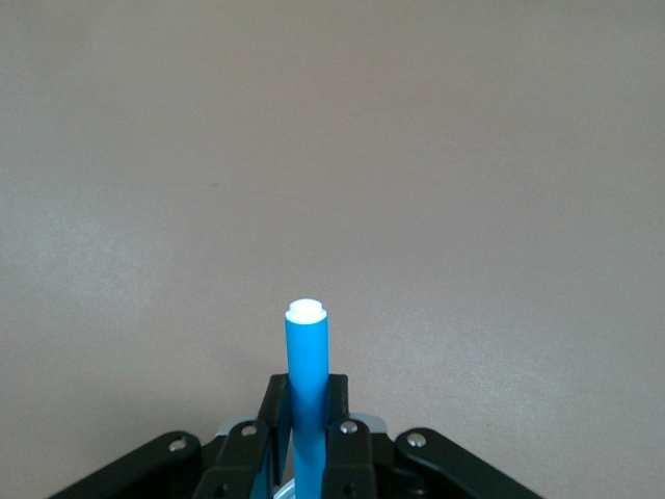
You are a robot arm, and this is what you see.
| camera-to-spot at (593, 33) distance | 0.39 meters |
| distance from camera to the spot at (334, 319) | 0.30 meters |
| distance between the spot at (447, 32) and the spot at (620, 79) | 0.17 meters |
